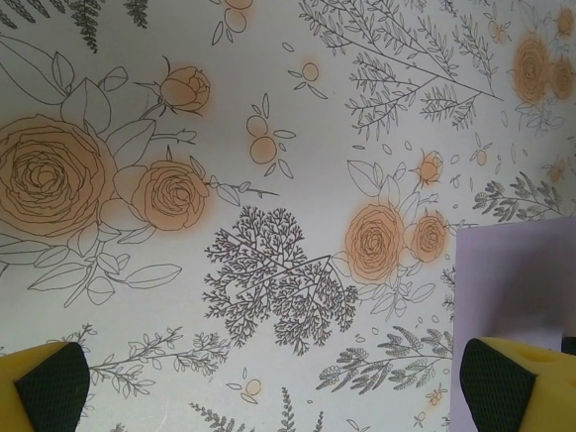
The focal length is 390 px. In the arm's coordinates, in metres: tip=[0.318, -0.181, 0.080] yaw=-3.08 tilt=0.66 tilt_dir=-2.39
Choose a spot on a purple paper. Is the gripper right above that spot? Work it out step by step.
Purple paper: pixel (516, 270)
Where the gripper would land: (186, 298)
Gap right in the picture ≈ 0.231 m
Gap up in the picture ≈ -0.014 m (measured in the arm's xy plane; from this camera angle, the point appears above the landing spot)
Picture right, in the arm's axes = (cos(yaw), sin(yaw)) = (cos(-3.08), sin(-3.08)) = (-0.998, -0.062)
Picture up, in the arm's axes = (-sin(yaw), cos(yaw)) = (0.062, -0.998)
Move = gap right * picture right + gap up * picture up = 0.231 * (-0.998, -0.062) + (-0.014) * (0.062, -0.998) = (-0.231, 0.000) m
New position = tip + move = (0.318, -0.181) + (-0.231, 0.000) = (0.087, -0.181) m
Length of the move = sqrt((-0.231)^2 + 0.000^2) = 0.231 m
Lined up (within 0.02 m)? 0.231 >= 0.02, so no
